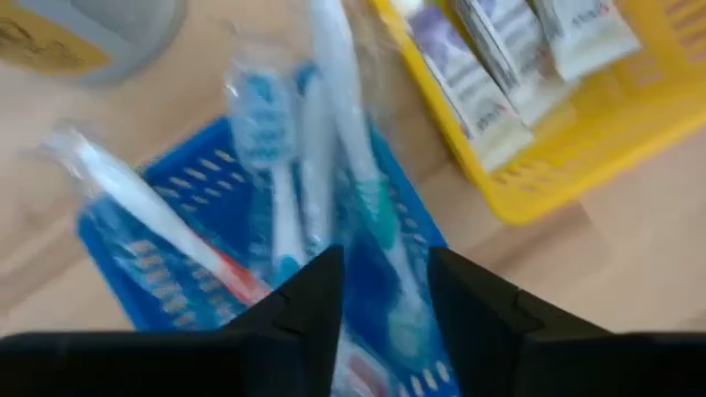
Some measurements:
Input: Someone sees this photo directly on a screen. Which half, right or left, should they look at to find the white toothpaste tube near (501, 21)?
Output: Right.
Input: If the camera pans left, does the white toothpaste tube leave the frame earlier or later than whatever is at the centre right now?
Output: Earlier.
